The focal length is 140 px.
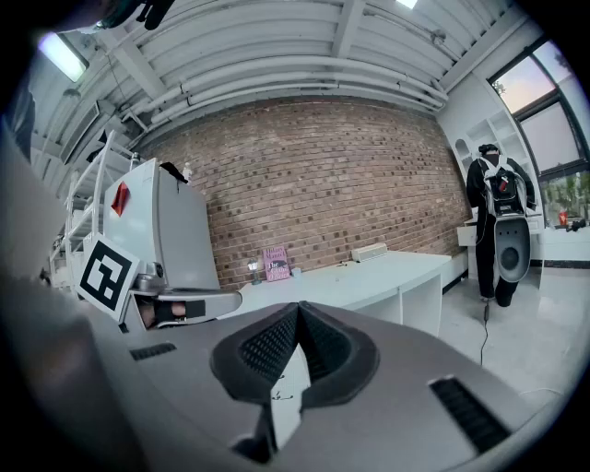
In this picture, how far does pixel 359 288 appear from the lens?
546mm

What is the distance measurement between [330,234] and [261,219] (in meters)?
0.56

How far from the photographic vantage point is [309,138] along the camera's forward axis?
3.686ft

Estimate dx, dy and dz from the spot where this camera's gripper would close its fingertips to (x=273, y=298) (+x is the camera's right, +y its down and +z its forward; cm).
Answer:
(-11.5, 26.0, 54.0)

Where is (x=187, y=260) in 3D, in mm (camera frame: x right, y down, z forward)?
(-615, 143, 651)

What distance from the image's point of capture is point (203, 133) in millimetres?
1050

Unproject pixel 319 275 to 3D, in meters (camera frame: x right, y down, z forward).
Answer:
(0.138, 0.262, 0.879)

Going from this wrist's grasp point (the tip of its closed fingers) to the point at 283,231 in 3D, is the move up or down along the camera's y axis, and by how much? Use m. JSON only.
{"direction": "up", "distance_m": 0.076}

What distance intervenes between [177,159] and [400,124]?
256.5 cm

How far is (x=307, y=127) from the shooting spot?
1130 millimetres

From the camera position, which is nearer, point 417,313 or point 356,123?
point 417,313

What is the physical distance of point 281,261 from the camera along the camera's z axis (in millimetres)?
987

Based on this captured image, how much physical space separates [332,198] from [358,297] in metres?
0.83

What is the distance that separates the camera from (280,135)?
1.10m

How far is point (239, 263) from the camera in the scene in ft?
3.36

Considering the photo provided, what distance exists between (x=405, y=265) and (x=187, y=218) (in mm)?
1272

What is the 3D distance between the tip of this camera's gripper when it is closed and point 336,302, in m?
0.44

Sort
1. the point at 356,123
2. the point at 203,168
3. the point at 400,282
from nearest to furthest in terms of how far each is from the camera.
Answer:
the point at 400,282, the point at 203,168, the point at 356,123

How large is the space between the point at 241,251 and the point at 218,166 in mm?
772

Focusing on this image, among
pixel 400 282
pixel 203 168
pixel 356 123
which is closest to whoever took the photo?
pixel 400 282

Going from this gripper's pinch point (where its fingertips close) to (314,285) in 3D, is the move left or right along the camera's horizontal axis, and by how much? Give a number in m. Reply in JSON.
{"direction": "right", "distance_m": 0.096}

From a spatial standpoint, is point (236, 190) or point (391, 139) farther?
point (391, 139)

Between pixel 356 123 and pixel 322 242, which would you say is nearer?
pixel 322 242

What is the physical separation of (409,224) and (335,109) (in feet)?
4.70

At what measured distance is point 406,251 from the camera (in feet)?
3.74

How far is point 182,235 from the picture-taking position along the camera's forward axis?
64.9cm

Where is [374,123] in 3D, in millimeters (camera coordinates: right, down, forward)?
(856, -1242, 1199)
